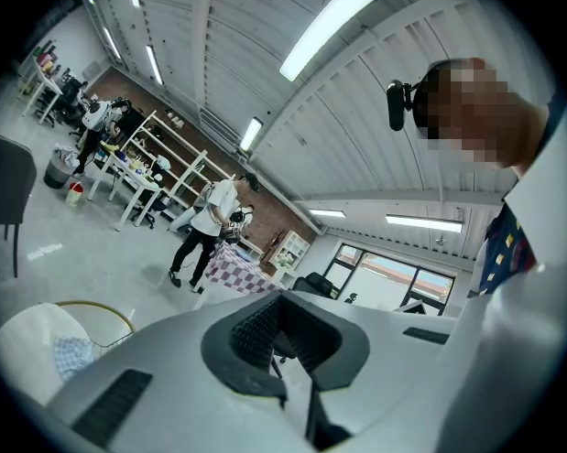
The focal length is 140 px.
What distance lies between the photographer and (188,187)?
322.8 centimetres

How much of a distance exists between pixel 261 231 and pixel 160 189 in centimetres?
347.2

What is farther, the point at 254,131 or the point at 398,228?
the point at 398,228

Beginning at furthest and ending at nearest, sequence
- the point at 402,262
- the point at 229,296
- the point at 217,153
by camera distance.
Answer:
the point at 217,153, the point at 402,262, the point at 229,296

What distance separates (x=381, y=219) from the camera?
2.89 m

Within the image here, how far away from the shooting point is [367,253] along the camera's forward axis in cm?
409.5

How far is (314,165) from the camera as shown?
2.80 meters

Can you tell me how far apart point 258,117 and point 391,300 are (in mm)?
5360

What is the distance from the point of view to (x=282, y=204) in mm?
5155

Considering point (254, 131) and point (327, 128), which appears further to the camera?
point (254, 131)

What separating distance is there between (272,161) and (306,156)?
51.52 inches

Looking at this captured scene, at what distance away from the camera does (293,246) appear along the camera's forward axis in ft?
17.51

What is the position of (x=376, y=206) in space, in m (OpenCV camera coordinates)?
(1.998, -0.428, 2.625)

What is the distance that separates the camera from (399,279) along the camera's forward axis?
297.4 cm

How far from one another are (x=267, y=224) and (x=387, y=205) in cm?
372.7

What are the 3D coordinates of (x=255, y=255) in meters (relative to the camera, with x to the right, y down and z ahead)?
(-0.977, 1.014, 4.649)

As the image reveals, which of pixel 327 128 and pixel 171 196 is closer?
pixel 327 128

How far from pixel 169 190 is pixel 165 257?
236.1cm

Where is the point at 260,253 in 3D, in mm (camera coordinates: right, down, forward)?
(-788, 919, 4672)

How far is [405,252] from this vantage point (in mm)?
2883

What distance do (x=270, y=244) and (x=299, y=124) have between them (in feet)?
13.03

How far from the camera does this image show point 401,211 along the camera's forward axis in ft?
7.32

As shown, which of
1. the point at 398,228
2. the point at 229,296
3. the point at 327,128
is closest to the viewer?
the point at 327,128
